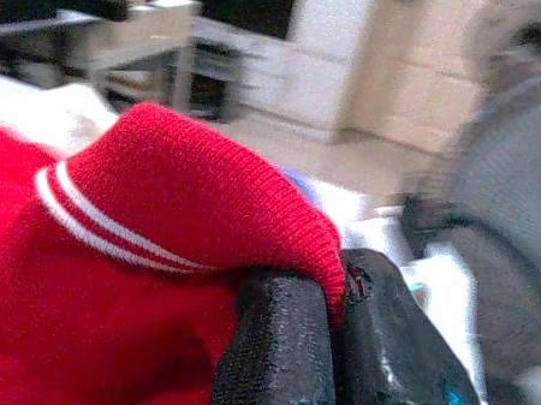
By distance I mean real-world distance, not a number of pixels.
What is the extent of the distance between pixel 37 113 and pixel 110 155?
35.5 centimetres

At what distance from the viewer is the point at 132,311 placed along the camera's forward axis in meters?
0.097

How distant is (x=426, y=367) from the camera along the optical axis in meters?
0.061

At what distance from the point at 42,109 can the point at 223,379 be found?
0.392m

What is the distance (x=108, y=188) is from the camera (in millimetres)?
86

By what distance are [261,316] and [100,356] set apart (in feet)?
0.167

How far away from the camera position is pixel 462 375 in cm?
6.3

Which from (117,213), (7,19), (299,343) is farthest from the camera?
(7,19)

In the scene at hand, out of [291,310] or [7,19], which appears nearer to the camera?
[291,310]

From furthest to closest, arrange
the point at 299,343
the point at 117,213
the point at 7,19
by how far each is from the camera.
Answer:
the point at 7,19, the point at 117,213, the point at 299,343

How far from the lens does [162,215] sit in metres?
0.083

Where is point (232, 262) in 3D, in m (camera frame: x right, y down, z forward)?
(-0.006, 0.010, 0.080)

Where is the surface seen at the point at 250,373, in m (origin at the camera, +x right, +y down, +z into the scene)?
(-0.003, 0.021, 0.060)

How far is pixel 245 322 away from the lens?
69 millimetres

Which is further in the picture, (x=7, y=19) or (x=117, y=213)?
(x=7, y=19)

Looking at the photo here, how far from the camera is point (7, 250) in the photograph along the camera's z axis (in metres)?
0.102

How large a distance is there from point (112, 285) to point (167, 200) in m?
0.027

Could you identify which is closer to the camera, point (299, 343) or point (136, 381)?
point (299, 343)

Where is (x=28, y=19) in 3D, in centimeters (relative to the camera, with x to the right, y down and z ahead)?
(-46.7, -35.1, 96.6)

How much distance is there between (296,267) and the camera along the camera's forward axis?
74 mm

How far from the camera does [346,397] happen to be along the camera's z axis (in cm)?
6.4
